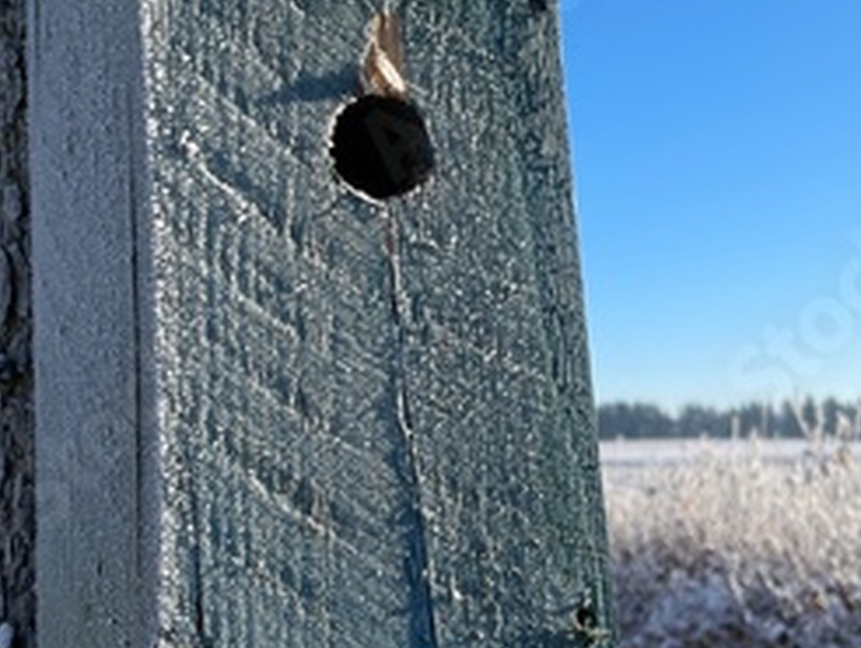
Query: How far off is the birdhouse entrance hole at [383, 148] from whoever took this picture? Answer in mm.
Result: around 668 mm
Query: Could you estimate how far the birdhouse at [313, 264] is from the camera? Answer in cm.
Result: around 62.1 cm
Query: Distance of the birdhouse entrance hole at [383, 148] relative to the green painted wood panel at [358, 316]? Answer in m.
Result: around 0.067 m
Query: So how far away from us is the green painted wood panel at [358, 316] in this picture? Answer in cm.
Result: around 62.5 cm
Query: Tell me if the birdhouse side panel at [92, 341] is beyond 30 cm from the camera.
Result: yep
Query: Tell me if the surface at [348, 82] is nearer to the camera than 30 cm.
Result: nope
